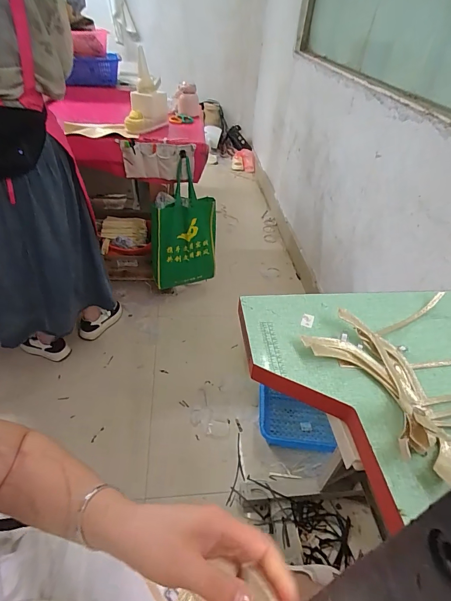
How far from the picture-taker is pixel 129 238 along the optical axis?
5.529ft

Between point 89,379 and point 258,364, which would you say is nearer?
point 258,364

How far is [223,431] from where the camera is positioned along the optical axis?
3.982ft

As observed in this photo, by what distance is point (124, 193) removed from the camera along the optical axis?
2196 millimetres

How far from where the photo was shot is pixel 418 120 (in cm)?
99.4

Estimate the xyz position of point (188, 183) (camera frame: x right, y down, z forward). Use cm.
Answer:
(-14.9, -47.8, 137.4)

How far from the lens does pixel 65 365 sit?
1399mm

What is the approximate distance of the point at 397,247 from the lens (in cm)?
112.4

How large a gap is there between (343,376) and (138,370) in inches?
41.10

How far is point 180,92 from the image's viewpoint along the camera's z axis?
1.484 m

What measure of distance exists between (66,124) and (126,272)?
2.265 ft

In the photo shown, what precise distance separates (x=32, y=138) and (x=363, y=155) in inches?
44.96

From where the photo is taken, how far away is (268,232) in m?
2.355

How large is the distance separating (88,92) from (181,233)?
84.3cm

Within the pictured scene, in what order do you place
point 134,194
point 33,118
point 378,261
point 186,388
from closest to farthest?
point 33,118, point 378,261, point 186,388, point 134,194

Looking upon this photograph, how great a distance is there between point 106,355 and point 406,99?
57.08 inches

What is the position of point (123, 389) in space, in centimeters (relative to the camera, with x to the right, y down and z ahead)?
(-40.7, 35.6, 133.9)

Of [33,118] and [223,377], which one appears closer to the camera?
[33,118]

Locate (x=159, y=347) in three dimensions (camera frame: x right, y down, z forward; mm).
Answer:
(-289, 209, 1478)

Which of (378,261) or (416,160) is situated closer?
(416,160)

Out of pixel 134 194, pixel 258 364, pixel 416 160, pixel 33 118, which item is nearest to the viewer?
pixel 258 364

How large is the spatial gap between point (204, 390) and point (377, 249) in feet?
2.770

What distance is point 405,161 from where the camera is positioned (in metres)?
1.074
